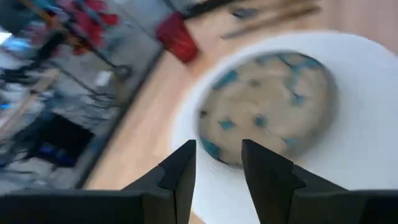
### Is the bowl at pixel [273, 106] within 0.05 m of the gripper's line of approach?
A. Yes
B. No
B.

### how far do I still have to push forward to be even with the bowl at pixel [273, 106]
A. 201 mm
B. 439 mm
A.

